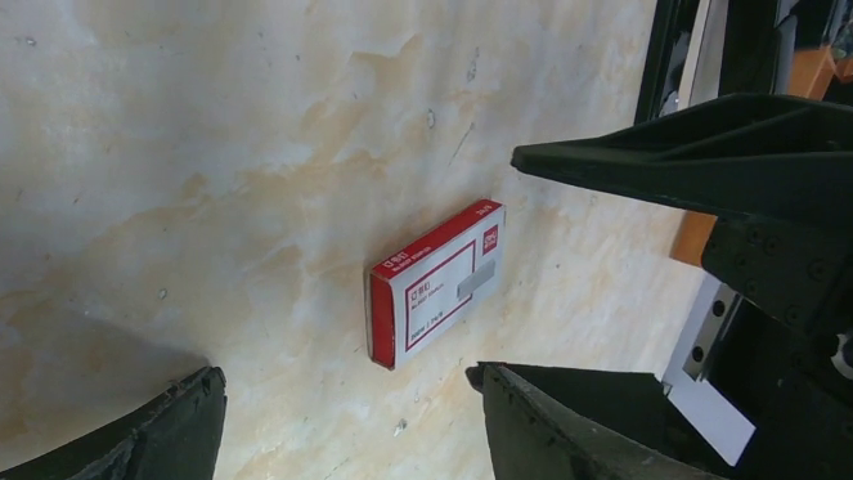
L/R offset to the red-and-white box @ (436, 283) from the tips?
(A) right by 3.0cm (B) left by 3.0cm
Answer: (A) right by 3.0cm
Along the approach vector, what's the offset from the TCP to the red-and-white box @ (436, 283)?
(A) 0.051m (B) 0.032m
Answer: (A) 0.051m
